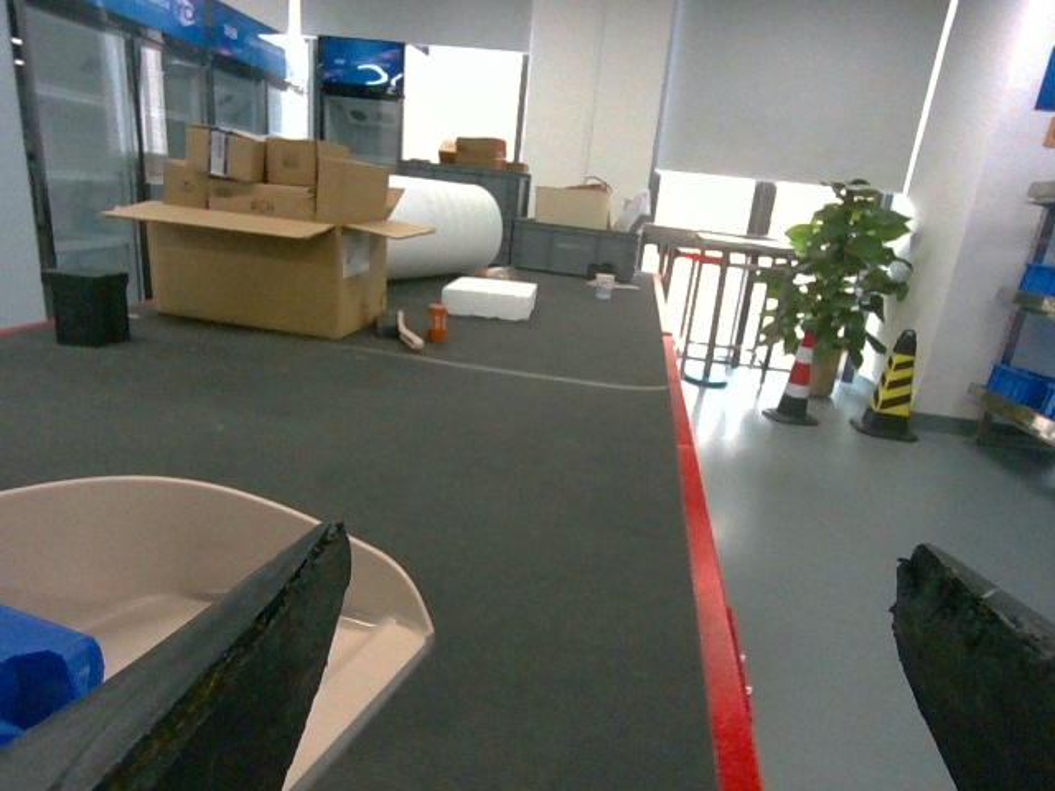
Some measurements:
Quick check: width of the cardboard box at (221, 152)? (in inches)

~4.0 inches

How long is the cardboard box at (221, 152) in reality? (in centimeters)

~16.9 centimeters

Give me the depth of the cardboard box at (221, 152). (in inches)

~57.4 inches

